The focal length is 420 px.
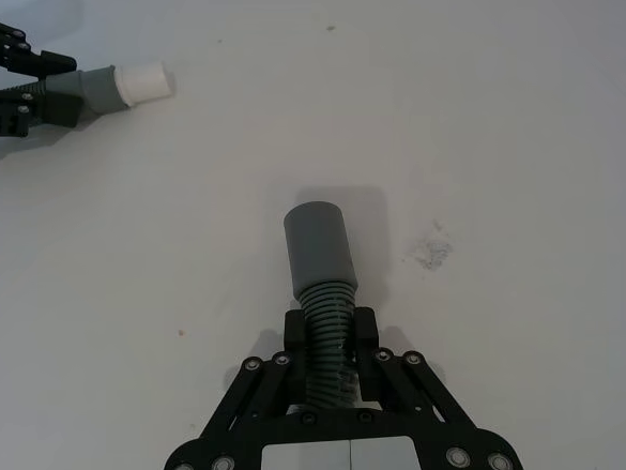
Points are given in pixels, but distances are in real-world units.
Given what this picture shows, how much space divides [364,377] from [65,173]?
0.21 m

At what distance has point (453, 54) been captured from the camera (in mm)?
255

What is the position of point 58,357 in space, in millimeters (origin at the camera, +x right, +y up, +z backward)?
(-125, -60, -205)

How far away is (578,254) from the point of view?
0.669 ft

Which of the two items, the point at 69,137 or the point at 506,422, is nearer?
the point at 506,422

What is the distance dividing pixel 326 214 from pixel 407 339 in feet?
0.23

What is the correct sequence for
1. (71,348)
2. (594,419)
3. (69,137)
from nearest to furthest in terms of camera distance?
1. (594,419)
2. (71,348)
3. (69,137)

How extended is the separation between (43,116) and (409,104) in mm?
207

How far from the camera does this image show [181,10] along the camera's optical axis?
28.8 centimetres

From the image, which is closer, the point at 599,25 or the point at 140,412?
the point at 140,412

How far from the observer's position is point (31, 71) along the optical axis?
24.8 cm

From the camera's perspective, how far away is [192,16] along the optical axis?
0.28 metres

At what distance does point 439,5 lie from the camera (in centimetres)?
27.0

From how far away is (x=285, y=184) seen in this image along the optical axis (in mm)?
229

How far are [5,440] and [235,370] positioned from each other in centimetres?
11.1

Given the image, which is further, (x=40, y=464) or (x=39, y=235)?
(x=39, y=235)

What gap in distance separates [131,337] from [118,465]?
2.19 inches

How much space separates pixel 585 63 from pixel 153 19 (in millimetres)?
278

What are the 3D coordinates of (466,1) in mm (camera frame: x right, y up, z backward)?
(99, 151, -270)

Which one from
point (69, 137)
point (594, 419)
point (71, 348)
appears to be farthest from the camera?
point (69, 137)

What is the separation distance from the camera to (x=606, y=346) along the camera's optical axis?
0.19 meters

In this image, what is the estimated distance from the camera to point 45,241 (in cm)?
23.1

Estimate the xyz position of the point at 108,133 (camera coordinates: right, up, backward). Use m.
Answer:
(-0.124, 0.062, -0.253)
